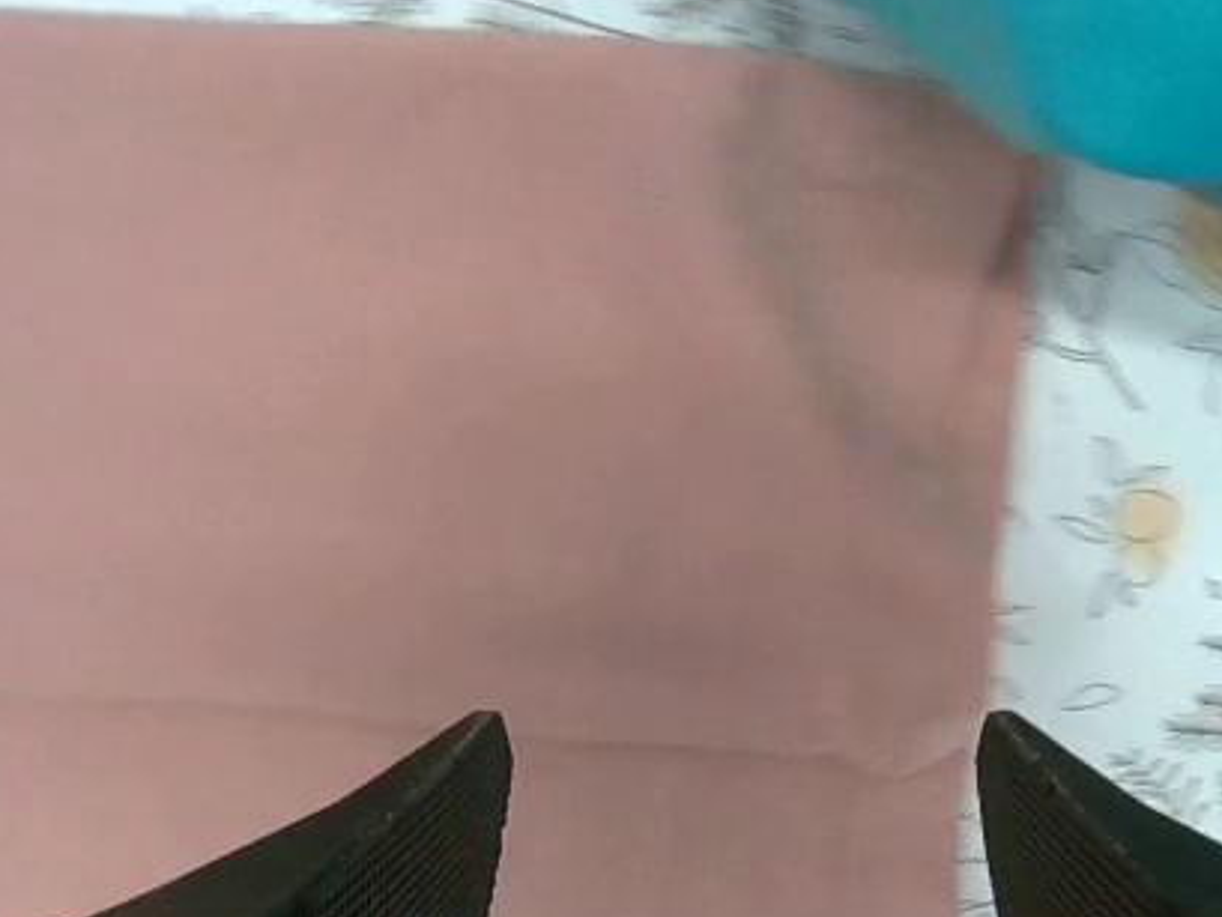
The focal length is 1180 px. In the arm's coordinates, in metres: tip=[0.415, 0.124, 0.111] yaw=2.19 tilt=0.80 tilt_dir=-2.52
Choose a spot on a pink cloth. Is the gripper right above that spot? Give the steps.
Pink cloth: at (288, 395)
Going straight down, the gripper lands at: (748, 646)
Offset right in the image ~ -0.093 m
Offset up in the image ~ 0.052 m
Image right, in the arm's axes = (cos(yaw), sin(yaw)) = (cos(2.19), sin(2.19)) = (-0.580, 0.814)
Image up, in the arm's axes = (-sin(yaw), cos(yaw)) = (-0.814, -0.580)
Move = offset right * image right + offset up * image up = -0.093 * (-0.580, 0.814) + 0.052 * (-0.814, -0.580) = (0.012, -0.106) m
New position = tip + move = (0.415, 0.124) + (0.012, -0.106) = (0.427, 0.018) m
Distance to move = sqrt(0.012**2 + (-0.106)**2) = 0.107 m
Lined up (within 0.02 m)? 0.107 >= 0.02, so no
